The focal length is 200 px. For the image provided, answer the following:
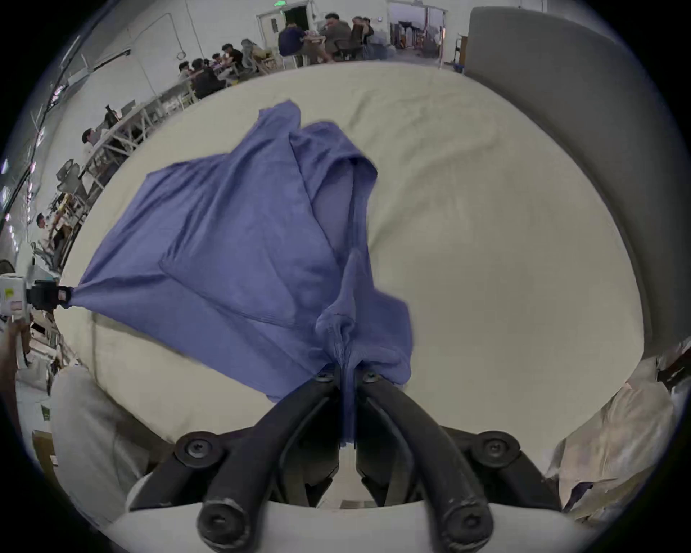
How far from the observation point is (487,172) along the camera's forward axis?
0.220 metres

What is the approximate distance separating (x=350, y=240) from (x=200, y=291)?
0.189 metres

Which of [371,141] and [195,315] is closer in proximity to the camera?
[195,315]

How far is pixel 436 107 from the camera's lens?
0.322 meters

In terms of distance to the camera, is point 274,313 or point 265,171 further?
point 265,171

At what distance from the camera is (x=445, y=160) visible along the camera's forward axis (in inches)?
9.04

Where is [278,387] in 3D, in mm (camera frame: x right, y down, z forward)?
(-66, 109, 176)

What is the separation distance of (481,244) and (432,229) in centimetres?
5.9

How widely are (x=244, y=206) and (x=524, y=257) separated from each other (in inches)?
13.91

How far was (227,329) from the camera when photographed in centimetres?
19.4

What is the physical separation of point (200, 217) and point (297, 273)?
7.16 inches

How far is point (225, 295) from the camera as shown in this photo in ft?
0.669

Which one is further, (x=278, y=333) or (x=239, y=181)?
(x=239, y=181)

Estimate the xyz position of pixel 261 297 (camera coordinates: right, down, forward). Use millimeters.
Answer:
(-87, 22, 200)

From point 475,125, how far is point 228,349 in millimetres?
566

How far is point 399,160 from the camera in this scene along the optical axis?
0.757 ft

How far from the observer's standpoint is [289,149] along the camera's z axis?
0.261 metres

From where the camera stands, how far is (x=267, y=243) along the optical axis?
21.7cm

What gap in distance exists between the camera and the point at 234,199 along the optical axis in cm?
24.4

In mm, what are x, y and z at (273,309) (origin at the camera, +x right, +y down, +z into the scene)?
(-72, 33, 196)

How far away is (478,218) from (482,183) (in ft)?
0.222
